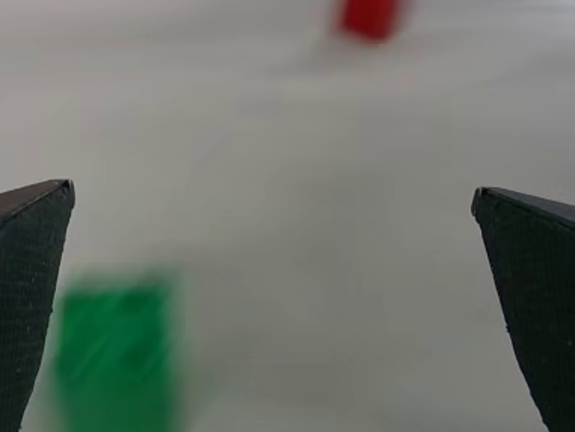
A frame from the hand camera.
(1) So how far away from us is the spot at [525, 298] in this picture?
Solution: about 8.9 centimeters
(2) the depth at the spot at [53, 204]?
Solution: about 8.9 centimeters
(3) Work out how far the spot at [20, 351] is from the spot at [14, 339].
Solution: about 0.3 centimeters
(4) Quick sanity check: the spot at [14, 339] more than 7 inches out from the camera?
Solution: no
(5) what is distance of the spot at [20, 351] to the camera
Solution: about 7.5 centimeters
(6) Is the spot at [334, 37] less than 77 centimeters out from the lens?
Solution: yes
